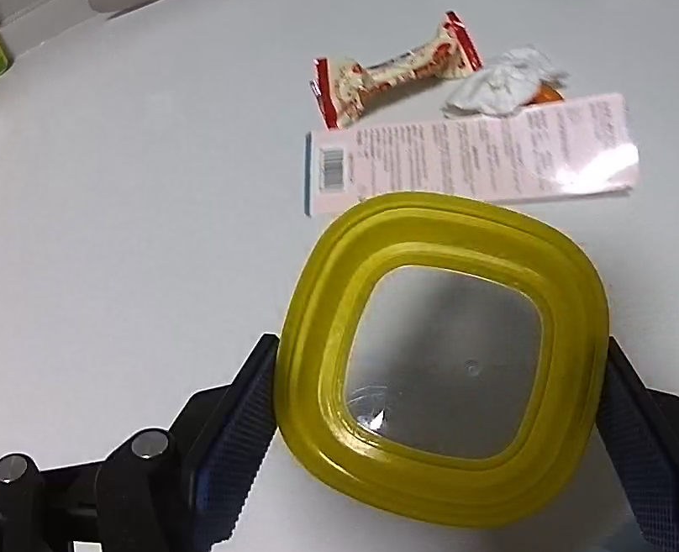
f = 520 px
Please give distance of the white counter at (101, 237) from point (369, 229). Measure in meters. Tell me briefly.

Somewhere around 0.226 meters.

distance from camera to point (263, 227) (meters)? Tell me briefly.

0.277 meters, roughly.

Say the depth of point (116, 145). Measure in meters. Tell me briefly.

The camera is 0.327 meters from point (116, 145).

